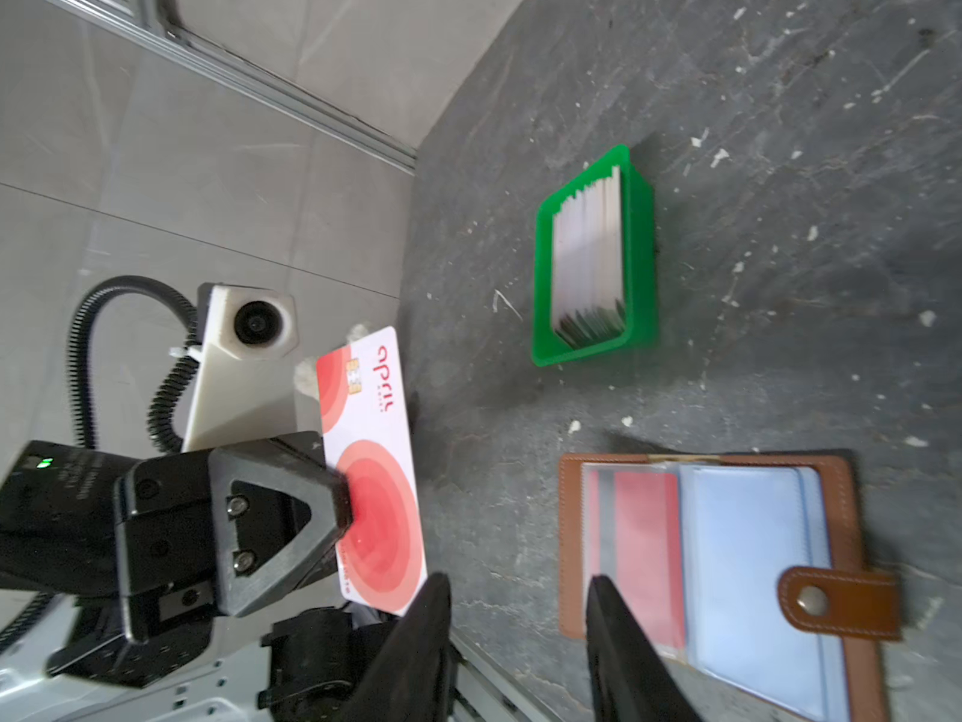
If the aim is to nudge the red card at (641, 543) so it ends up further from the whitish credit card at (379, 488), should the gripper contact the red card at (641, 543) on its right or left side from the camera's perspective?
left
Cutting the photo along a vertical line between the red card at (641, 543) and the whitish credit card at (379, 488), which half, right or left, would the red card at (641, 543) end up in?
right
